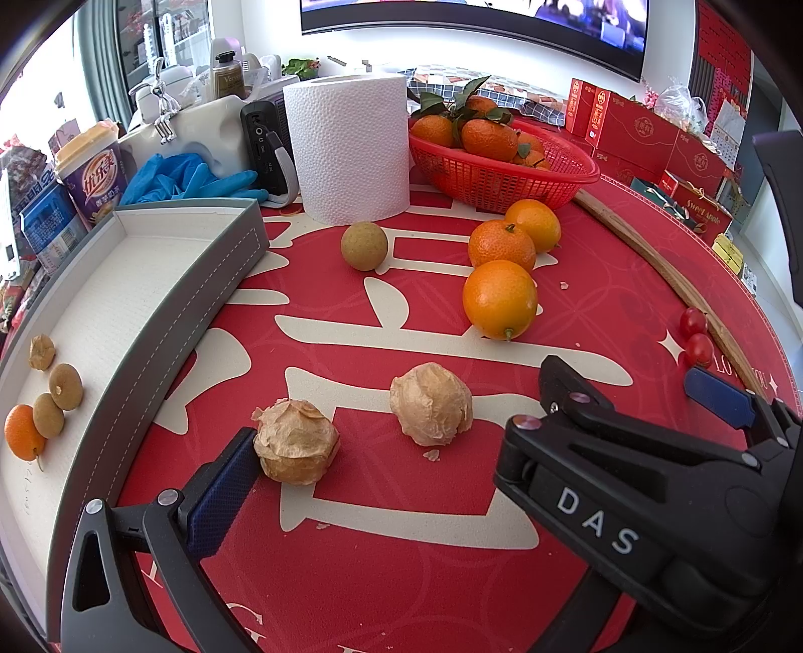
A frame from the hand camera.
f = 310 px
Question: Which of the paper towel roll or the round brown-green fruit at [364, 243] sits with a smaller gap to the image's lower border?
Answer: The round brown-green fruit.

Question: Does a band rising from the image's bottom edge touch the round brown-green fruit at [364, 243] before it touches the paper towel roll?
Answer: Yes.

